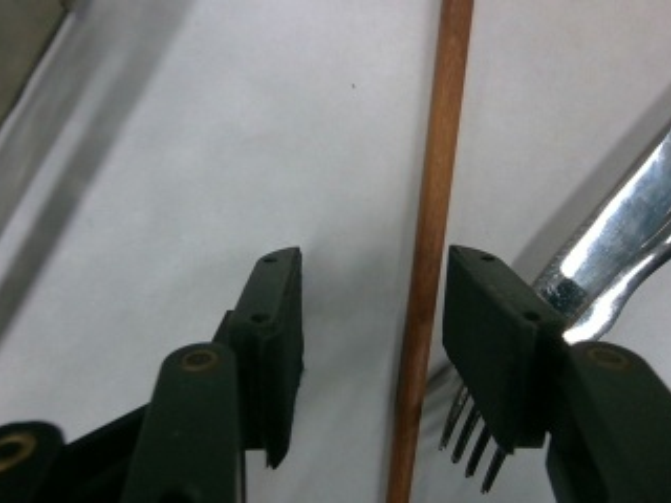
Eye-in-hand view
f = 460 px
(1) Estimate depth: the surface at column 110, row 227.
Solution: Close to 11.6 centimeters.
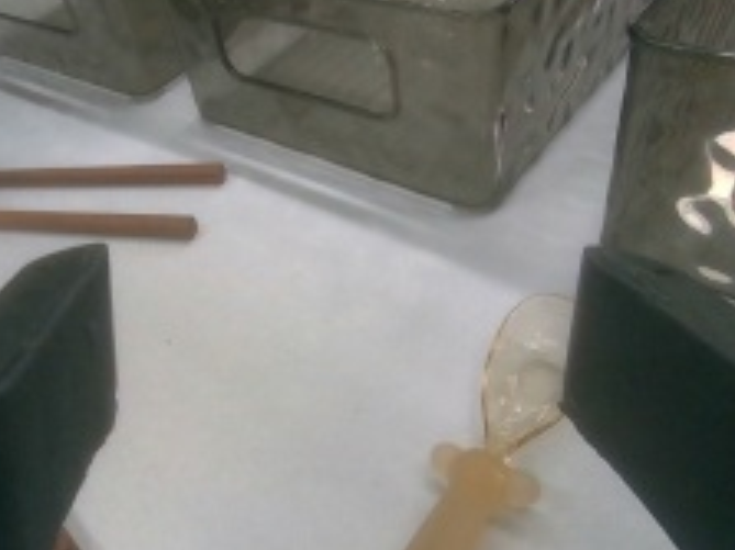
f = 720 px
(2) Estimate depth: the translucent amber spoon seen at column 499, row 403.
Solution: Close to 20.5 centimeters.
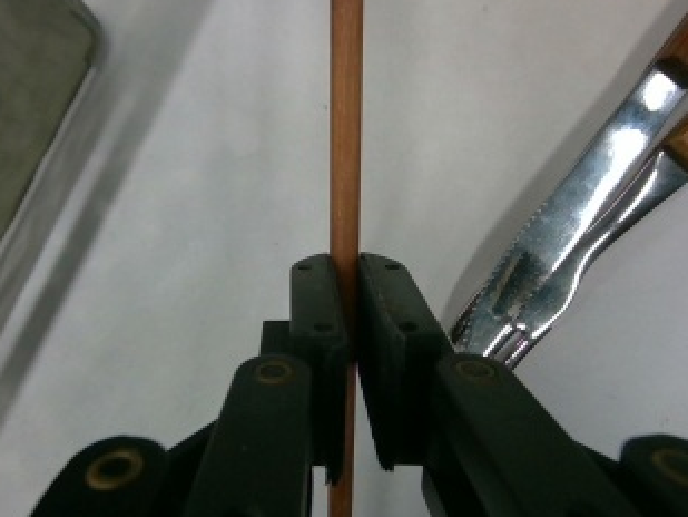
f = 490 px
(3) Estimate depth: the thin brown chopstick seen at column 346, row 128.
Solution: Close to 8.5 centimeters.
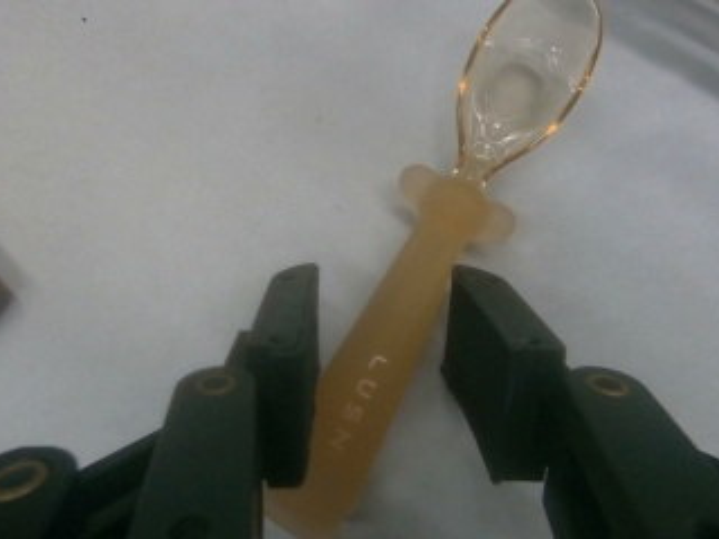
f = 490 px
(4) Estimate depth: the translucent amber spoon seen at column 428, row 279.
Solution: Close to 10.5 centimeters.
